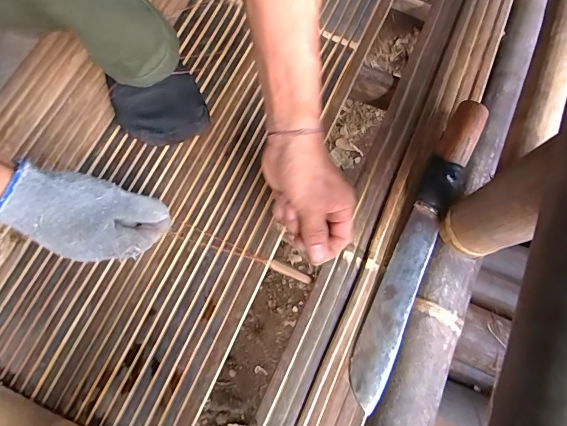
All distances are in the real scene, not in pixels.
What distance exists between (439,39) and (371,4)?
0.108 m

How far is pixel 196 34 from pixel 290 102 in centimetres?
27.1

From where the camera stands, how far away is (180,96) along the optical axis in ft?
1.511

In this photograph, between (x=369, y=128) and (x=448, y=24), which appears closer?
(x=448, y=24)

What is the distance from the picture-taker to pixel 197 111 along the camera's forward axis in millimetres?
464

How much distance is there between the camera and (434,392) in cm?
39.1

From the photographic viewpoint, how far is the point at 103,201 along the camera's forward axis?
37.6cm

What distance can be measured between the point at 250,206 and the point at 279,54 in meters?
0.189

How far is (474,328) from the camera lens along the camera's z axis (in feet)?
1.685

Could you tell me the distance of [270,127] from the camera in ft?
1.144

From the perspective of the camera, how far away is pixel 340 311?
0.423 metres

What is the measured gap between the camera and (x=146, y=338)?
1.427ft

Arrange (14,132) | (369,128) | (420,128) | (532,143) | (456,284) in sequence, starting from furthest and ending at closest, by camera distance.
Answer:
(369,128)
(14,132)
(420,128)
(456,284)
(532,143)

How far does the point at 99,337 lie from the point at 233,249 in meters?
0.163

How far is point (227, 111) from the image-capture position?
48.3 cm

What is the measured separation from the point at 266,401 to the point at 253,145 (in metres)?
0.278

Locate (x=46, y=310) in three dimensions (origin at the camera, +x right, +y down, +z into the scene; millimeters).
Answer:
(-249, 100, 450)

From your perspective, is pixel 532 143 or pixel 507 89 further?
pixel 507 89

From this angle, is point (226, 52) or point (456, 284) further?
point (226, 52)

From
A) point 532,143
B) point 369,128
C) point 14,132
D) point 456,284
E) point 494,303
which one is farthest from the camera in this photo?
point 369,128

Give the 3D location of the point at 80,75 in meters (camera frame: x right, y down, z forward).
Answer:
(-0.263, -0.182, 0.518)

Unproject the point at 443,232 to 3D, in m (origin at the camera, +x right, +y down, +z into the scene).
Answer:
(0.177, 0.021, 0.416)

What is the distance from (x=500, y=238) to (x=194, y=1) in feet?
1.616
